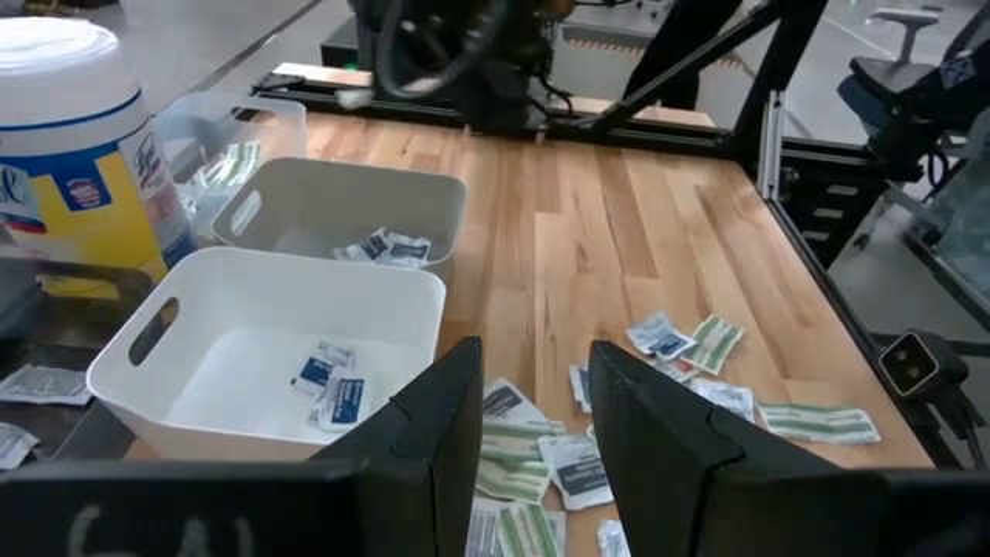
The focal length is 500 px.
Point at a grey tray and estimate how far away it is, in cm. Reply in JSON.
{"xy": [441, 201], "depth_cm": 49.4}
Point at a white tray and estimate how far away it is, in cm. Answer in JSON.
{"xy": [147, 334], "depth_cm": 32.7}
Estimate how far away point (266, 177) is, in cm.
46.8
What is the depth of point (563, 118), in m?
0.752
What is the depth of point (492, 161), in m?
0.682
